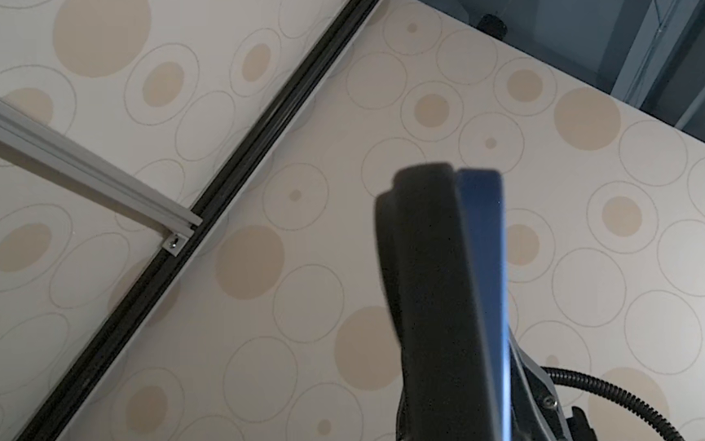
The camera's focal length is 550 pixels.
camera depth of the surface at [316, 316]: 83.4 cm
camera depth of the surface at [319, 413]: 79.8 cm
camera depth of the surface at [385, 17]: 94.8 cm
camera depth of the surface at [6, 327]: 74.0 cm
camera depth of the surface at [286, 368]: 82.5 cm
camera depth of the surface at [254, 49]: 81.5 cm
